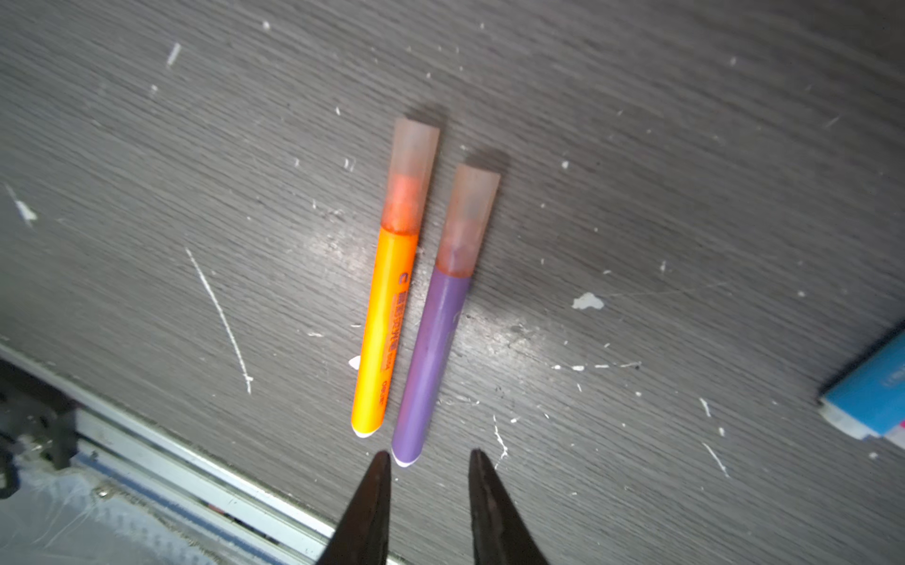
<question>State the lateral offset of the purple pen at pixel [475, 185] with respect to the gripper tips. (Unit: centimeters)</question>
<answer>right 1.5 centimeters</answer>
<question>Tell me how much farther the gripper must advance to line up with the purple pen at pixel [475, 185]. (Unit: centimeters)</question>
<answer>roughly 4.6 centimeters</answer>
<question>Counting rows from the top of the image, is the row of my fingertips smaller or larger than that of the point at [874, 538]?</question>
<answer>smaller</answer>
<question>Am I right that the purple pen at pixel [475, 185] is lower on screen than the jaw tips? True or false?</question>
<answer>false</answer>
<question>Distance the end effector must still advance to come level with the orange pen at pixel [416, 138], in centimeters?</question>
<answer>roughly 5.1 centimeters</answer>
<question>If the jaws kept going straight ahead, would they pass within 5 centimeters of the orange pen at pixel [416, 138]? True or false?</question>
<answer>false</answer>
